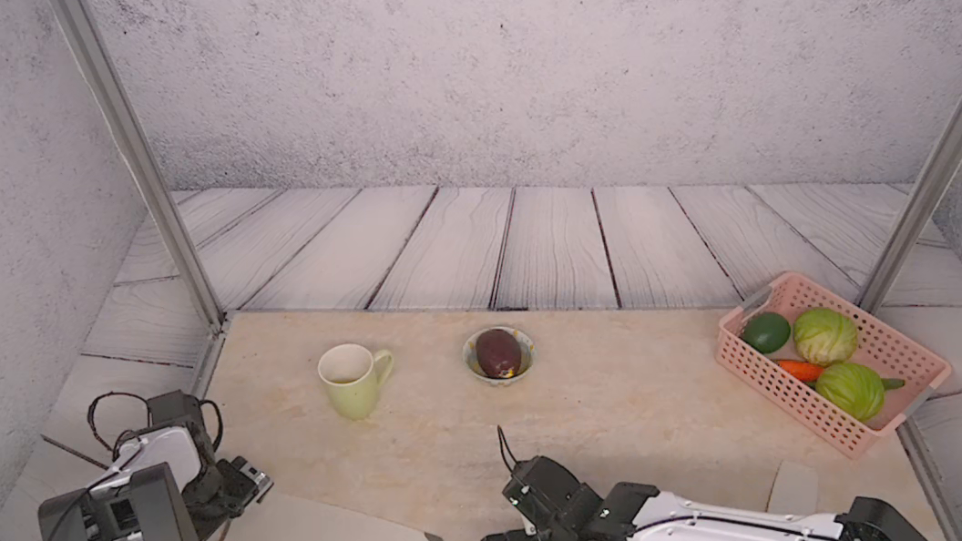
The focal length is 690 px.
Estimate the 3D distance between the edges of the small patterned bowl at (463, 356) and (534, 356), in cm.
11.6
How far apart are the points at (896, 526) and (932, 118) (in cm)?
76.2
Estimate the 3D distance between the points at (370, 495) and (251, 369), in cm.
33.8
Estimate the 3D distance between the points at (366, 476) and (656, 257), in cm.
60.8
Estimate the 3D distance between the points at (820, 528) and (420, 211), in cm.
79.7
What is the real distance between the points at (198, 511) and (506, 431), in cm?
45.9
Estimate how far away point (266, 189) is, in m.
1.087
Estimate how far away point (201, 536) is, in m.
0.849
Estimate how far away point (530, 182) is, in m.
1.073
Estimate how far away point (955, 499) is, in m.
1.032
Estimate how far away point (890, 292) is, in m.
1.206
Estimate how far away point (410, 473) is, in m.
1.024
